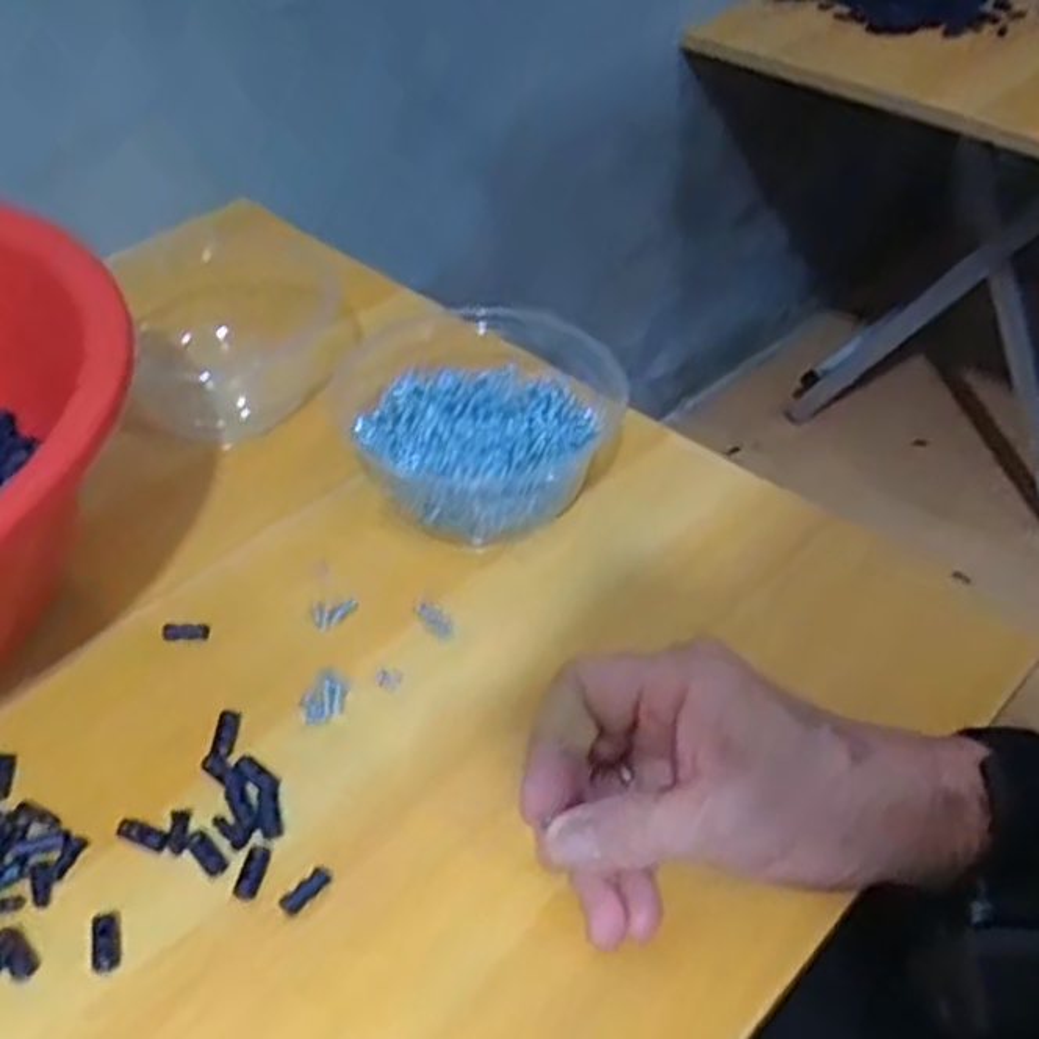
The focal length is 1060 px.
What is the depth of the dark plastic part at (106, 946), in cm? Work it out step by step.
Edge pixels: (106, 912), (106, 973)
True size ~ 2.1 cm
Size in pixels = 973 - 912 = 61 px
Depth = focal length * true size / size in pixels = 1060 * 2.1 / 61 = 36.5 cm
